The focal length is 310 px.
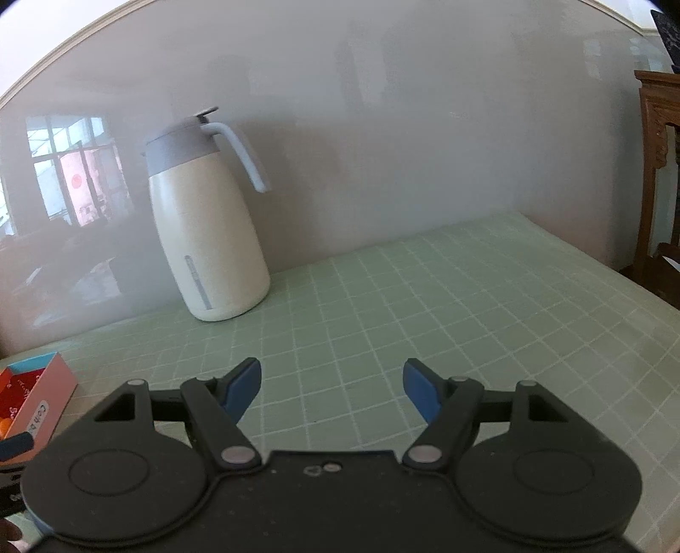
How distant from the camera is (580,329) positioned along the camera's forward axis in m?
0.245

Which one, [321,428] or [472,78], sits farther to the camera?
[472,78]

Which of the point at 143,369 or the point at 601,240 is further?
the point at 601,240

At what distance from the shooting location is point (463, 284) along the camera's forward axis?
0.366 m

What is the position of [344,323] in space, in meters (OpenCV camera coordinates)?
(0.012, 0.037, 0.352)

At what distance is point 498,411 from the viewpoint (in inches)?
3.21

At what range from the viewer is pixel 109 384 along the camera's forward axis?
331 mm

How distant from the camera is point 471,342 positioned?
0.914 feet

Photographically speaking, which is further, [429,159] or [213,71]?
[429,159]

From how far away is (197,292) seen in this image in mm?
388

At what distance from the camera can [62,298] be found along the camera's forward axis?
0.480 meters

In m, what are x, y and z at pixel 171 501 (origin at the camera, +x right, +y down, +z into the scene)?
(-0.028, 0.036, 0.040)

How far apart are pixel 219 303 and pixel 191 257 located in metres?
0.070

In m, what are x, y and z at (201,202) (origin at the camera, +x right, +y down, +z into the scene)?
(-0.160, -0.105, 0.349)

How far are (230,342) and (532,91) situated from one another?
2.283ft

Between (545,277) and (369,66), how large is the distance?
40.3 cm

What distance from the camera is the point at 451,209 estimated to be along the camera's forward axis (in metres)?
0.529

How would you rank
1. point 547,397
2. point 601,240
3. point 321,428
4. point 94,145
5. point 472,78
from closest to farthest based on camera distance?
1. point 547,397
2. point 321,428
3. point 94,145
4. point 472,78
5. point 601,240

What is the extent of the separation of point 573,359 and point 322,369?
9.35 inches

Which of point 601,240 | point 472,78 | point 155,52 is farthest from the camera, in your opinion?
point 601,240

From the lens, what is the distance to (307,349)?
0.326 meters

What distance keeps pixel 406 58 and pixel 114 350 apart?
0.659 metres
